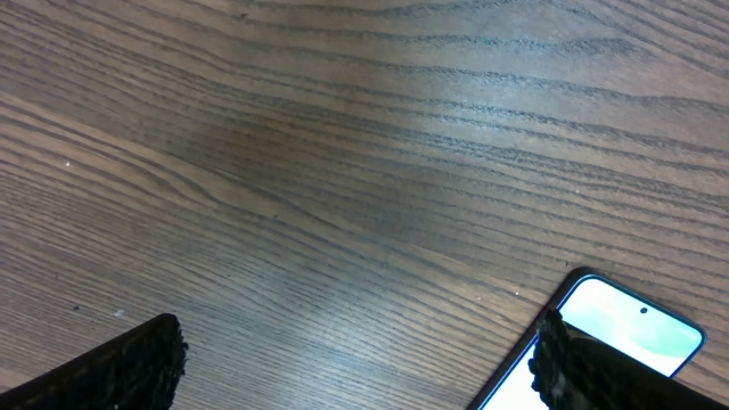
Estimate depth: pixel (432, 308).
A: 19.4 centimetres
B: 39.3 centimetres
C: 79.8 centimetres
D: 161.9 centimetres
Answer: A: 19.4 centimetres
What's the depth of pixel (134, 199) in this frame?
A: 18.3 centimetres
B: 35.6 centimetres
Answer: A: 18.3 centimetres
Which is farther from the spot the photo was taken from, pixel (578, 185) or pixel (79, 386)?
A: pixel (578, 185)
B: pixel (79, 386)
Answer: A: pixel (578, 185)
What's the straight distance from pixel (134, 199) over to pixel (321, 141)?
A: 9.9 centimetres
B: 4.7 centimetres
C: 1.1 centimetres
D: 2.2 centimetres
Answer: A: 9.9 centimetres
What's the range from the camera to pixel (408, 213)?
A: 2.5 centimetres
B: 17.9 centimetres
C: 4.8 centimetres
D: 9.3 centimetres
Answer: B: 17.9 centimetres
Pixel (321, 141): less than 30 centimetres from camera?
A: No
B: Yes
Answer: B: Yes
